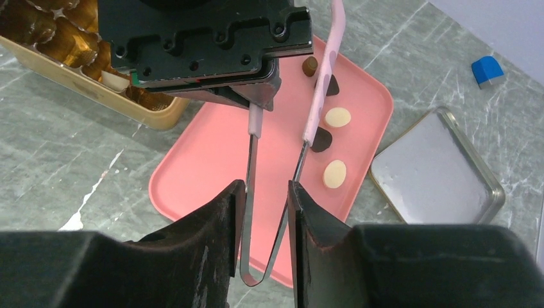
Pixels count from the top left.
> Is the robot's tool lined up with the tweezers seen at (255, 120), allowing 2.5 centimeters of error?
Yep
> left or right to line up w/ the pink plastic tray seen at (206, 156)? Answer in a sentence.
In the photo, the pink plastic tray seen at (206, 156) is found to the left of the gripper.
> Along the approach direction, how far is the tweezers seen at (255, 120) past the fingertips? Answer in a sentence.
Along the tool axis, the tweezers seen at (255, 120) sits beyond the tool tip by 1.7 inches.
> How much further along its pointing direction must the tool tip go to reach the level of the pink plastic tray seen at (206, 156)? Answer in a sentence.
Depth-wise, along the approach, the pink plastic tray seen at (206, 156) lies in front of the fingers by 4.9 inches.
